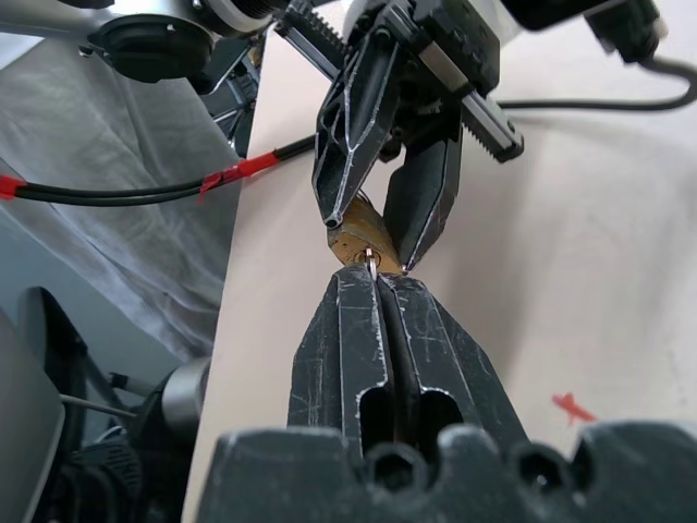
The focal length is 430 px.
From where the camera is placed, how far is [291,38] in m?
0.15

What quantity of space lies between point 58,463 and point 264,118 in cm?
30.5

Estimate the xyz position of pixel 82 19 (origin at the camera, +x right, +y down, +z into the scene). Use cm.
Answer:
(-14.0, -12.6, 22.8)

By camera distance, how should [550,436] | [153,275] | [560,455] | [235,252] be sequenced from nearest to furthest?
1. [560,455]
2. [550,436]
3. [235,252]
4. [153,275]

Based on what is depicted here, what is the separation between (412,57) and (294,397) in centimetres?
12.2

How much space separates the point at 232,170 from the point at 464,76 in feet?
0.74

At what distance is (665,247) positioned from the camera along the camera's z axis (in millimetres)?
188

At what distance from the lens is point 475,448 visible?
49 millimetres

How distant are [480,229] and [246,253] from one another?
0.481ft

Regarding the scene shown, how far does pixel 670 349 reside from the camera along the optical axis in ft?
0.53

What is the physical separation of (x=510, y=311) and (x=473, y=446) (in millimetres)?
157

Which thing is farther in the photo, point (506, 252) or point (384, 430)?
point (506, 252)

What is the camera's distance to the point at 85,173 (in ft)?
1.72

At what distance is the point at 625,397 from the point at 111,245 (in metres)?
0.61

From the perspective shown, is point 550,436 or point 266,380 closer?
point 550,436

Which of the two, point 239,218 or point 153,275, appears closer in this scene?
point 239,218

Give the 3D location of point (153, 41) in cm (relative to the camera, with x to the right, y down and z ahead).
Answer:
(-10.6, -11.8, 23.7)

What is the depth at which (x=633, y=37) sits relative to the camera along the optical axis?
0.468ft

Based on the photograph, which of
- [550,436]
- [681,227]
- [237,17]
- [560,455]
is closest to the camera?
[560,455]

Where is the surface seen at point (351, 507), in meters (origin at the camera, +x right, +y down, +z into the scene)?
(0.001, 0.026, 0.044)

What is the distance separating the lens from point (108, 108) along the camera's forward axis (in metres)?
0.54

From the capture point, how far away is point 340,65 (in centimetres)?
15.5

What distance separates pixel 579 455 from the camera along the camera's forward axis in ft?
0.16
